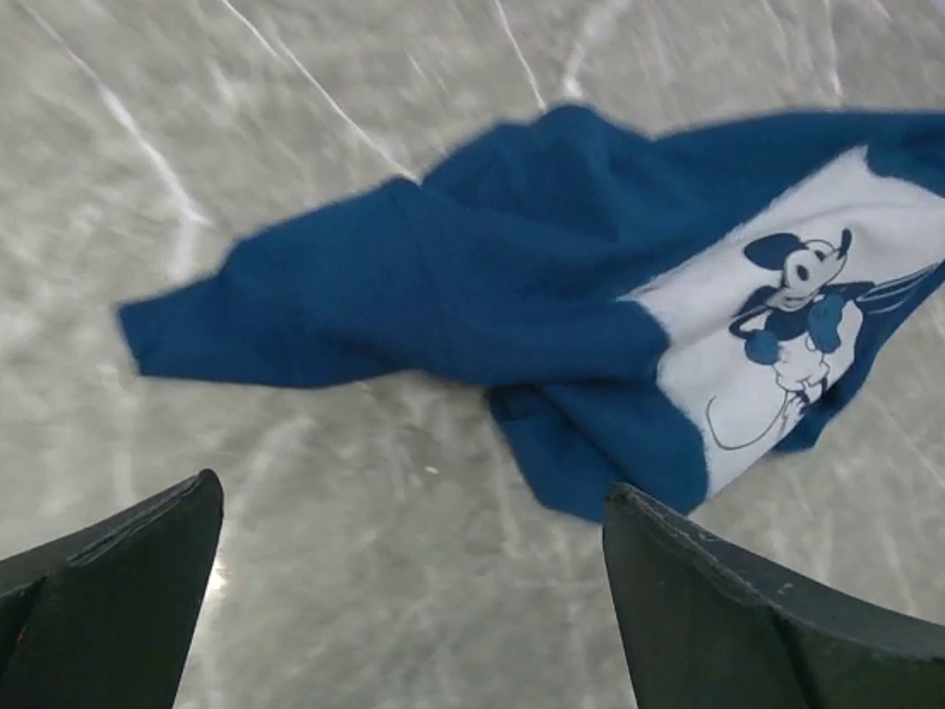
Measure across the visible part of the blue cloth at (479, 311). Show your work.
Physical size ≈ 41.5 cm
Endpoints: (124, 305), (903, 319)
Apparent size = √((903 - 124)² + (319 - 305)²) = 779 px
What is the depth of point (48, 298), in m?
0.336
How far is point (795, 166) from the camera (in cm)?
36.7
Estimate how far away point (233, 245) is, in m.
0.354
